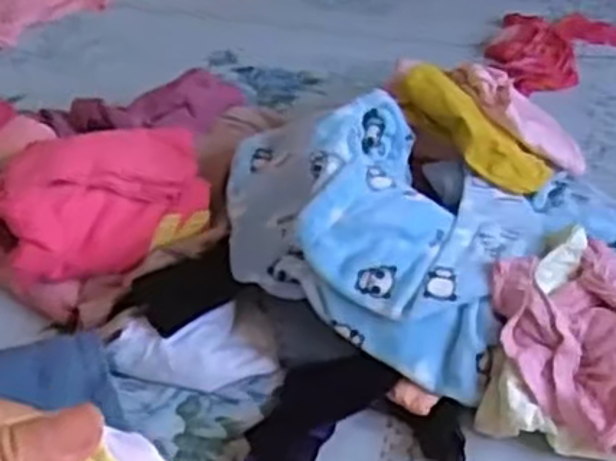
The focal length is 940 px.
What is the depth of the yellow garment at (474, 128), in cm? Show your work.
Edges: (398, 69), (536, 193)
Real size ≈ 27.2 cm
Size in pixels = √((536 − 398)² + (193 − 69)²) = 186 px
Distance from the camera = focal length × real size ÷ size in pixels = 940 × 27.2 ÷ 186 = 137.5 cm
